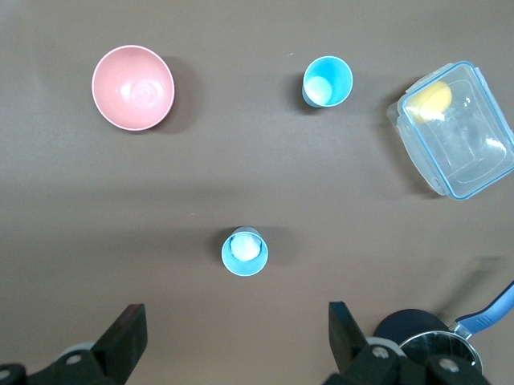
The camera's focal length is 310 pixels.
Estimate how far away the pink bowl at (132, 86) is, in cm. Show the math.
Actual span: about 13.3 cm
Edges: (109, 52), (156, 123)
Span in pixels = sqrt((156 - 109)^2 + (123 - 52)^2) = 85 px
Distance from the camera = focal length * actual span / span in pixels = 310 * 13.3 / 85 = 48.5 cm
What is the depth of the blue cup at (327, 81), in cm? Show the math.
Actual span: about 8.6 cm
Edges: (327, 56), (327, 107)
Span in pixels = 107 - 56 = 51 px
Distance from the camera = focal length * actual span / span in pixels = 310 * 8.6 / 51 = 52.3 cm
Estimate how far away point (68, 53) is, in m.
0.545
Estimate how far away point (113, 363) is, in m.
0.116
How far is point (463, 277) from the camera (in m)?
0.604
